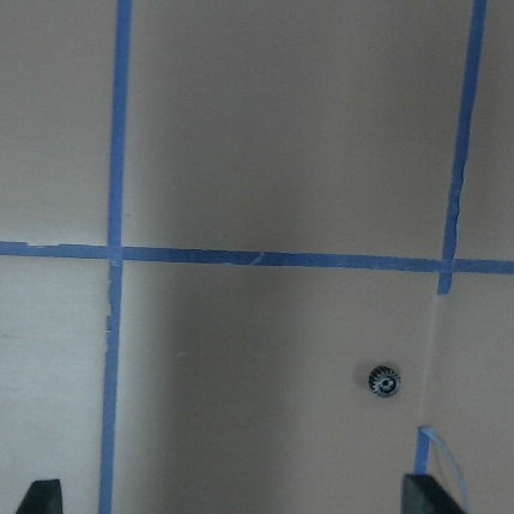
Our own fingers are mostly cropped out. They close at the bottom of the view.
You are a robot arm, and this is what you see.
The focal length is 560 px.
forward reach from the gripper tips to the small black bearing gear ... 9.9 inches
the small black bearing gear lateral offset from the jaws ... right by 5.2 inches
